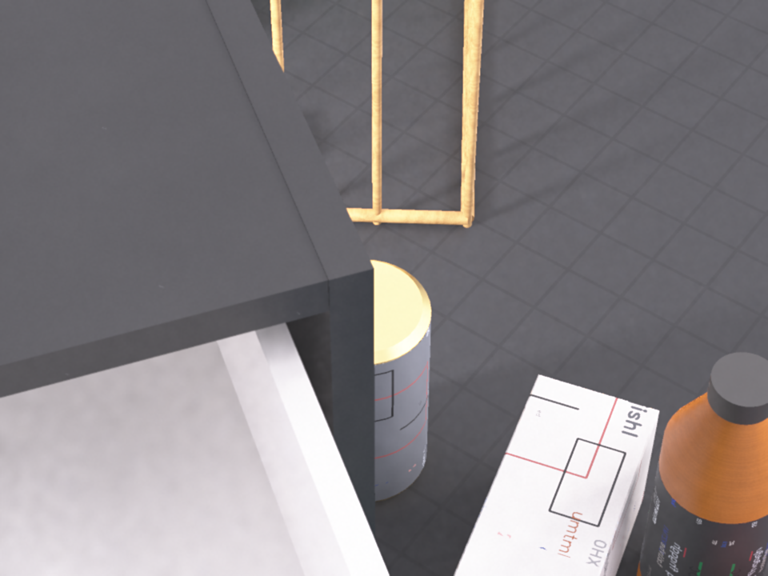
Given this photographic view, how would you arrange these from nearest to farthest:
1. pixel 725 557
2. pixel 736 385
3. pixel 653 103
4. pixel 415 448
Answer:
pixel 736 385 < pixel 725 557 < pixel 415 448 < pixel 653 103

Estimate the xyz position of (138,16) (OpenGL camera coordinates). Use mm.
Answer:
(-66, 73, -505)

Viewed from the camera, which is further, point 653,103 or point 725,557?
point 653,103

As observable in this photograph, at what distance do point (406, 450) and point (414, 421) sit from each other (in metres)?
0.020

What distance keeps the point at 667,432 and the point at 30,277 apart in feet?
1.516

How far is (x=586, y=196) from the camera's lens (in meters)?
1.108

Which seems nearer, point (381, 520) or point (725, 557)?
point (725, 557)

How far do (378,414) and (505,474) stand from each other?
0.069 m

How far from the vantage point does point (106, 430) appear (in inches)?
20.61

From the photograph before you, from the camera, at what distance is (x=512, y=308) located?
1.051 metres

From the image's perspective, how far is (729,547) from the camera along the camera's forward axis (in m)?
0.853

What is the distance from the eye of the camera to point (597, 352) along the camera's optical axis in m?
1.030

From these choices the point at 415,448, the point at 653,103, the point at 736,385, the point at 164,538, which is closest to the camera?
the point at 164,538

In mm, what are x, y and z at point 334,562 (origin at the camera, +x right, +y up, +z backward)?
(-12, -65, -441)

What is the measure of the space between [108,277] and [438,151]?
0.700 meters

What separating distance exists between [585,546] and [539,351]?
0.632 ft

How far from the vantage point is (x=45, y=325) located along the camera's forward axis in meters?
0.434

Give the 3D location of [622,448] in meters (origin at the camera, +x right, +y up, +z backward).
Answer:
(0.114, -0.077, -0.893)

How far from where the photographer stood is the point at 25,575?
492 mm

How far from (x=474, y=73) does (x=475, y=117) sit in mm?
33

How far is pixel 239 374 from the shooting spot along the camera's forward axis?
51.6 cm

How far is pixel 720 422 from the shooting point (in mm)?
815

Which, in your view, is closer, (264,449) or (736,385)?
(264,449)
